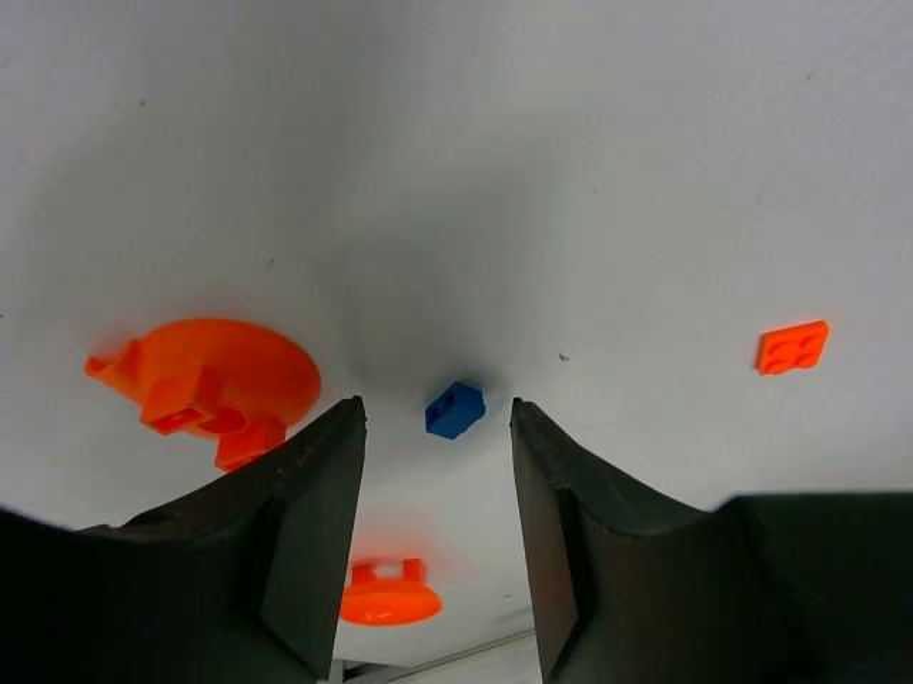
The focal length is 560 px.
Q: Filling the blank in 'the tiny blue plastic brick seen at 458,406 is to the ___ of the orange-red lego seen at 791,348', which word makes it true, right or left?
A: Left
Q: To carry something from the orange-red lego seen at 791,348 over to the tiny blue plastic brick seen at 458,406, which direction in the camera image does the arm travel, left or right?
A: Left
